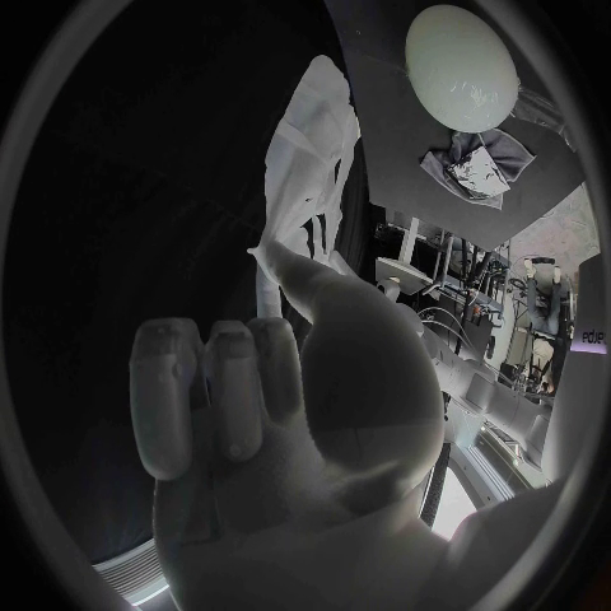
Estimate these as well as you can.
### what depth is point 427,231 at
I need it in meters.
approximately 1.882 m

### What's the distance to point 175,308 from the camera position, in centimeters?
approximately 38.9 cm

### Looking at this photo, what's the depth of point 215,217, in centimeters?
approximately 41.5 cm

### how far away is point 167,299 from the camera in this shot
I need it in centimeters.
approximately 36.2 cm

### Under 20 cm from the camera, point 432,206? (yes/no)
no

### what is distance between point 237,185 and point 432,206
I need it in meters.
approximately 0.683 m

